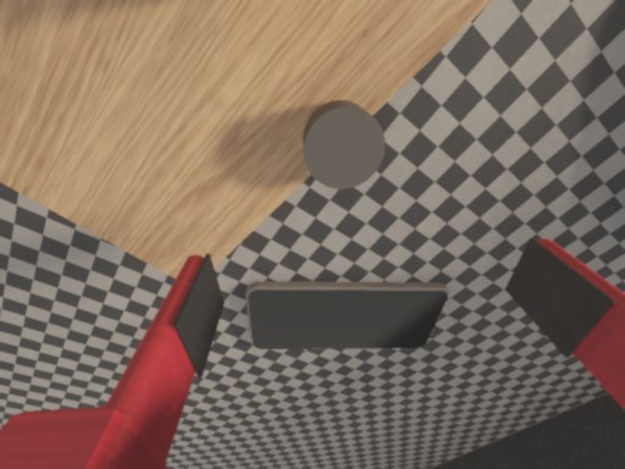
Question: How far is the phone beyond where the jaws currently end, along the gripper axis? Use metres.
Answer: 0.074

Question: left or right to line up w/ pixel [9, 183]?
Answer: left

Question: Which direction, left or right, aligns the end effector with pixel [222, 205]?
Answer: left

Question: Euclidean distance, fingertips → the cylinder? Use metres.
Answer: 0.065

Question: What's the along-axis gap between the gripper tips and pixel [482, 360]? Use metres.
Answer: 0.084

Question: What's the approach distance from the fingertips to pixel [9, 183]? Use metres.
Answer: 0.080

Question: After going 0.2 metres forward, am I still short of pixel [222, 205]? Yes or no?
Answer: no

